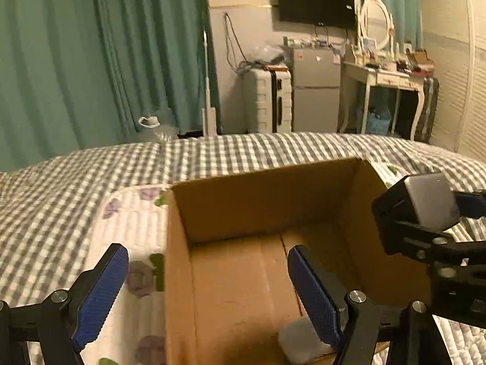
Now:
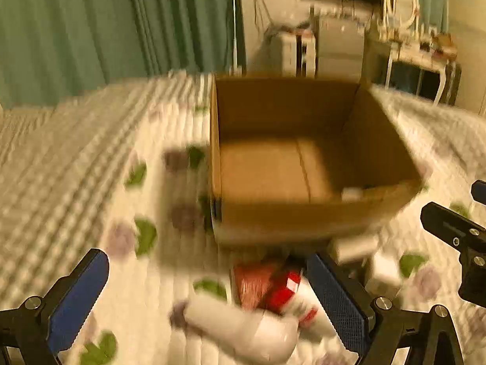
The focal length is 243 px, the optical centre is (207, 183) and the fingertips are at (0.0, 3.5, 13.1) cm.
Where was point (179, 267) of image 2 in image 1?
out of view
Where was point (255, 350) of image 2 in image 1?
out of view
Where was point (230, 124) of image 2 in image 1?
[198, 234]
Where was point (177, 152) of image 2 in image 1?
[140, 265]
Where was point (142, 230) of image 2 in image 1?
out of view
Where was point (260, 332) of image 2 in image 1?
out of view
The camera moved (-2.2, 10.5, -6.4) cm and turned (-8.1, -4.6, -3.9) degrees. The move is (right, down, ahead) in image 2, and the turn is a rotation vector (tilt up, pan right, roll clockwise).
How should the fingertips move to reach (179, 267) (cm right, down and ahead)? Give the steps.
Same point in image 1: out of view, so can't triangulate
Depth by eye ≈ 24.8 cm
Right of the camera ≈ -3.0 cm
Down from the camera ≈ 9.1 cm
Offset = (right, down, depth) - fingertips = (-3.0, 9.1, 24.8) - (0.0, 3.5, 13.1) = (-3.0, 5.6, 11.7) cm
Would closing now pinch that exact spot? no
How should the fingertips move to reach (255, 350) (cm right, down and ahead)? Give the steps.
Same point in image 1: out of view, so can't triangulate
Depth by eye ≈ 15.7 cm
Right of the camera ≈ 3.8 cm
Down from the camera ≈ 13.3 cm
Offset = (right, down, depth) - fingertips = (3.8, 13.3, 15.7) - (0.0, 3.5, 13.1) = (3.8, 9.8, 2.6) cm
Would closing now pinch that exact spot? no
